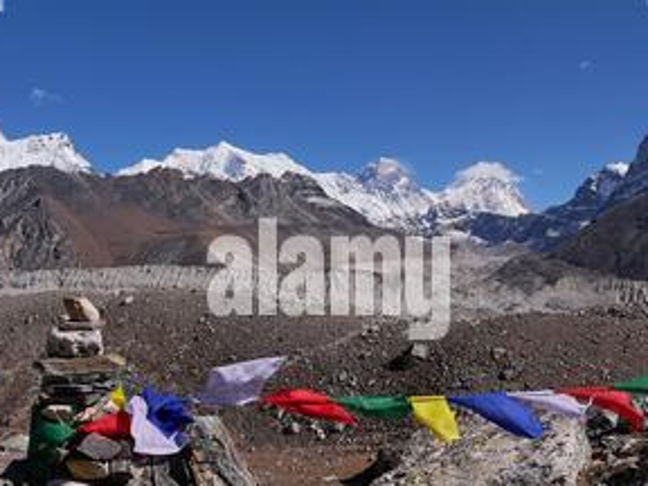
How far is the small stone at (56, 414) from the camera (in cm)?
929.7
